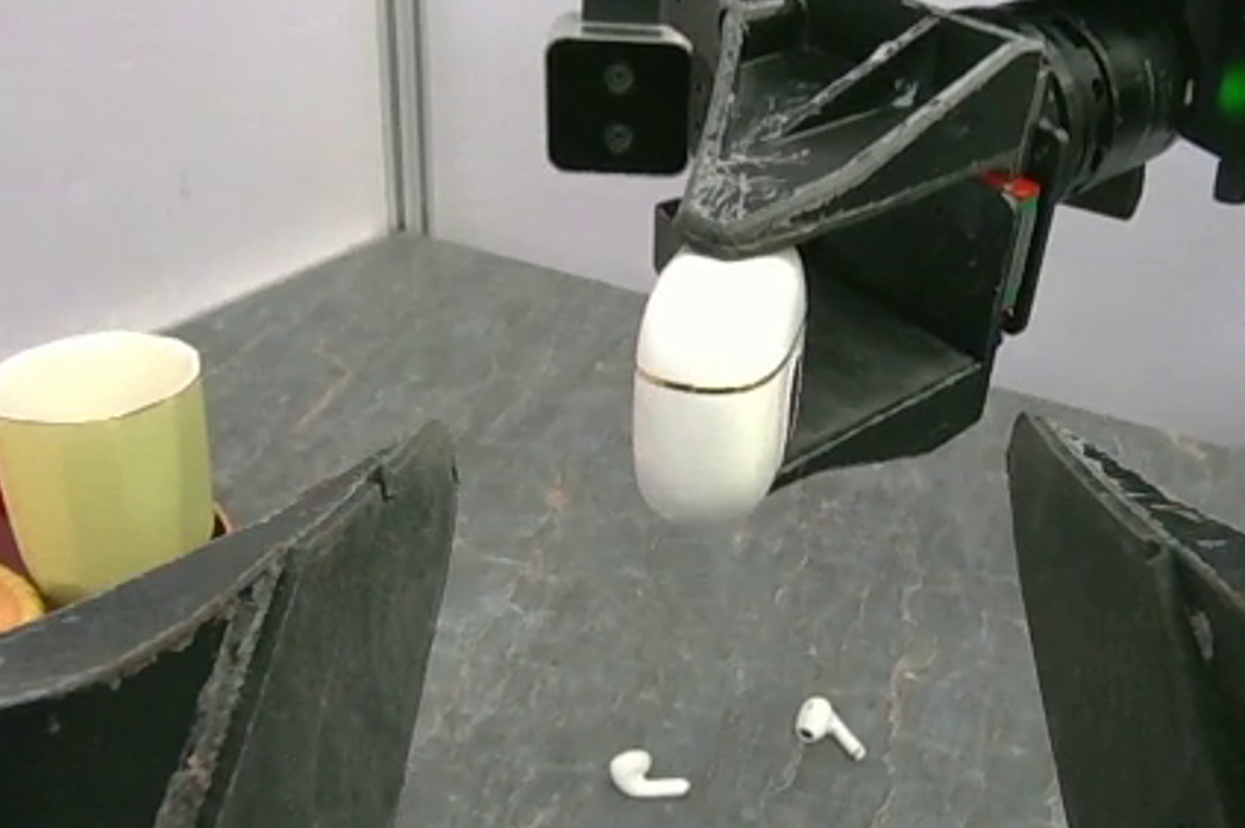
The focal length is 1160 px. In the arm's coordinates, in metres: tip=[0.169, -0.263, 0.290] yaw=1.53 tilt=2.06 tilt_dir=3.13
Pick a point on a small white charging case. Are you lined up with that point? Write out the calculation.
Small white charging case: pixel (720, 330)
Spot straight below the gripper: below the picture
Offset right in the picture ≈ -0.002 m
Offset up in the picture ≈ 0.027 m
Picture right, in the arm's axes = (cos(yaw), sin(yaw)) = (cos(1.53), sin(1.53)) = (0.041, 0.999)
Picture up, in the arm's axes = (-sin(yaw), cos(yaw)) = (-0.999, 0.041)
Move = offset right × picture right + offset up × picture up = -0.002 × (0.041, 0.999) + 0.027 × (-0.999, 0.041) = (-0.027, -0.001) m
Target = tip + move = (0.169, -0.263) + (-0.027, -0.001) = (0.142, -0.264) m
Length of the move = √((-0.027)² + (-0.001)²) = 0.027 m
Lined up (within 0.02 m)? 0.027 ≥ 0.02, so no
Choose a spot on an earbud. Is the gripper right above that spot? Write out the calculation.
Earbud: pixel (820, 720)
Spot straight below the gripper: below the picture
Offset right in the picture ≈ 0.045 m
Offset up in the picture ≈ 0.246 m
Picture right, in the arm's axes = (cos(yaw), sin(yaw)) = (cos(1.53), sin(1.53)) = (0.041, 0.999)
Picture up, in the arm's axes = (-sin(yaw), cos(yaw)) = (-0.999, 0.041)
Move = offset right × picture right + offset up × picture up = 0.045 × (0.041, 0.999) + 0.246 × (-0.999, 0.041) = (-0.244, 0.055) m
Target = tip + move = (0.169, -0.263) + (-0.244, 0.055) = (-0.075, -0.208) m
Length of the move = √((-0.244)² + 0.055²) = 0.250 m
Lined up (within 0.02 m)? 0.250 ≥ 0.02, so no
